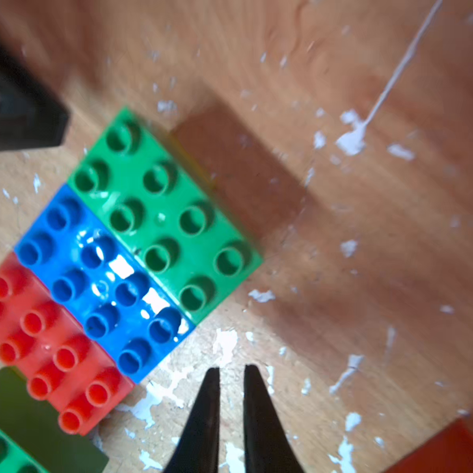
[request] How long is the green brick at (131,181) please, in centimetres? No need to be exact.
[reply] Around 6cm
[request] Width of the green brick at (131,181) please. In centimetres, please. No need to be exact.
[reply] Around 3cm
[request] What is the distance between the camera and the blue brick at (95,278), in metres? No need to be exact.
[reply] Around 0.10m
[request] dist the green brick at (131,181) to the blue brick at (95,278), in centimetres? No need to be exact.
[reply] Around 4cm
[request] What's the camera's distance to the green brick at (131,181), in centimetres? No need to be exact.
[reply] Around 9cm
